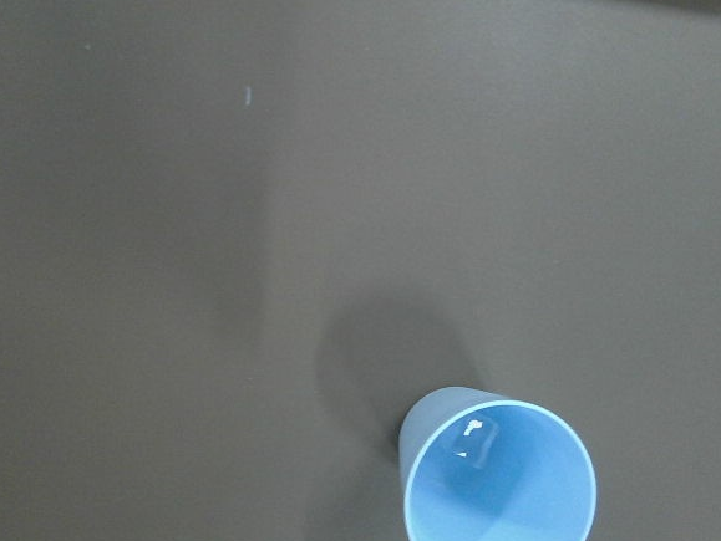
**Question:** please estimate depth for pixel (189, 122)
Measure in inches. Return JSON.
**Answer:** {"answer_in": 11.6}

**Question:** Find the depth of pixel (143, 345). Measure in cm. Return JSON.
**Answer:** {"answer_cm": 29.1}

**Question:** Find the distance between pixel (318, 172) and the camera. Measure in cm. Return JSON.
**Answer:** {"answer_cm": 29.9}

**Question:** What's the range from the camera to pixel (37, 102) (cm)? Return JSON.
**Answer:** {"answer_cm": 28.8}

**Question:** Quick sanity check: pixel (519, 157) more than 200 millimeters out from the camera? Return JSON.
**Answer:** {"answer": true}

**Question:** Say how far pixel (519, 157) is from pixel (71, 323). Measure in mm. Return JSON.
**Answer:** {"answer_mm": 244}

